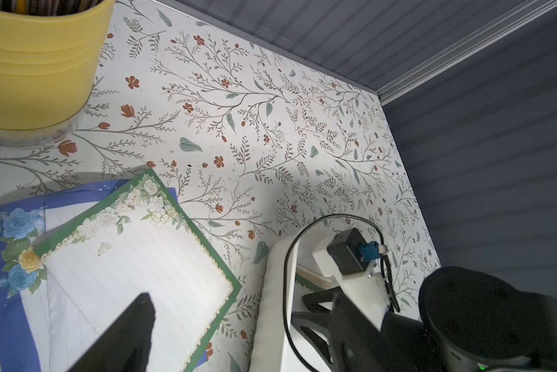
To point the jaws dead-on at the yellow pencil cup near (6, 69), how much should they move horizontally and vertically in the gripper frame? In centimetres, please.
Move 12.5 centimetres left and 6.7 centimetres up.
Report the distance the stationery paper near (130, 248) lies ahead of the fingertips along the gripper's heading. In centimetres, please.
Close to 11.8 centimetres.
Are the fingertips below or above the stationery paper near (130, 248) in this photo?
In the photo, the fingertips are below the stationery paper near (130, 248).
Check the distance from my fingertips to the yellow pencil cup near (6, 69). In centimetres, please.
Roughly 16.3 centimetres.
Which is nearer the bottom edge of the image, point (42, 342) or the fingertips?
Point (42, 342) is closer to the bottom edge than the fingertips.
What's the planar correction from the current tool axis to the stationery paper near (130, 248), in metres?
You'd move 0.104 metres left and 0.091 metres down.
